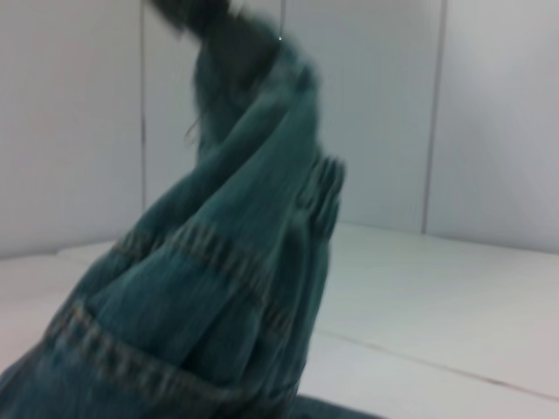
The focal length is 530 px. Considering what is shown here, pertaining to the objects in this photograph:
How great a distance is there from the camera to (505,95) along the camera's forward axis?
0.936 meters

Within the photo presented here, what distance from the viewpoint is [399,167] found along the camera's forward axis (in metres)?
1.071

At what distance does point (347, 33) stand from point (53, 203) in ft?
2.181

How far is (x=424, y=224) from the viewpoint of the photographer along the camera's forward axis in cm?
105.3

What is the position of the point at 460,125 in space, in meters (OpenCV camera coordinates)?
(0.326, -0.159, 0.988)

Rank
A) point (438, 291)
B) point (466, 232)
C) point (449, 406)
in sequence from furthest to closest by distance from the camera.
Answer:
point (466, 232) > point (438, 291) > point (449, 406)

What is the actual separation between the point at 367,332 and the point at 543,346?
168mm

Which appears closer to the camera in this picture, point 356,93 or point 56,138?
point 56,138

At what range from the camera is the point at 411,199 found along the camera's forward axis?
1.063 metres

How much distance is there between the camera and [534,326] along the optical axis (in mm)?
574

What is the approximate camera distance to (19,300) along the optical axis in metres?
0.622

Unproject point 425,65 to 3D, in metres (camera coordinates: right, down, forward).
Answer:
(0.268, -0.277, 1.015)

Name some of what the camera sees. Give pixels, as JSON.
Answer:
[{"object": "shorts", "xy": [209, 288]}]

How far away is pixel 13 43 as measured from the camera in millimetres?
784

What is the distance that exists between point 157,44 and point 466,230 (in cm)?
66.8

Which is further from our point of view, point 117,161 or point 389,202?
point 389,202

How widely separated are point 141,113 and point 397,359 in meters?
0.679

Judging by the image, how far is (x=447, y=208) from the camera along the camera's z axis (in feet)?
3.350
